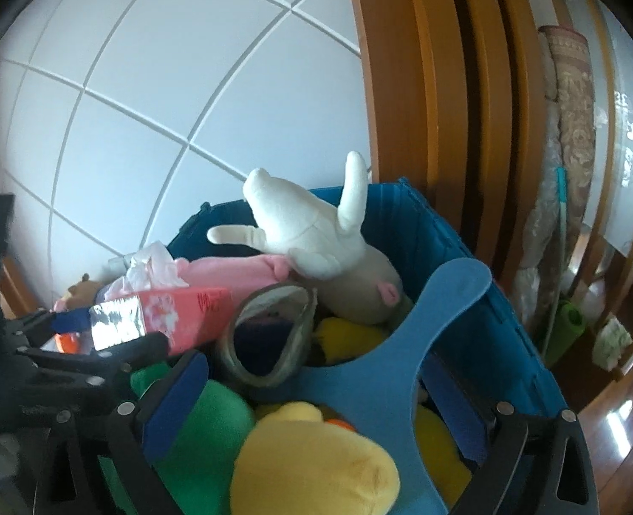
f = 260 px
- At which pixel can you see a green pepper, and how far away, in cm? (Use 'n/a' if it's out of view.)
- n/a
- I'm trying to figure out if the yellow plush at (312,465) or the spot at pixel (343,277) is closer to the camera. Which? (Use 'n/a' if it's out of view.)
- The yellow plush at (312,465), it seems.
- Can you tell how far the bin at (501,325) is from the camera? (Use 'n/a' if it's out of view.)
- 16.6 centimeters, roughly.
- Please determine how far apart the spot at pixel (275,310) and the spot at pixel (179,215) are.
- About 54.0 centimeters, straight-line.
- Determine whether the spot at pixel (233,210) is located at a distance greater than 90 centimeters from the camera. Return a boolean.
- False
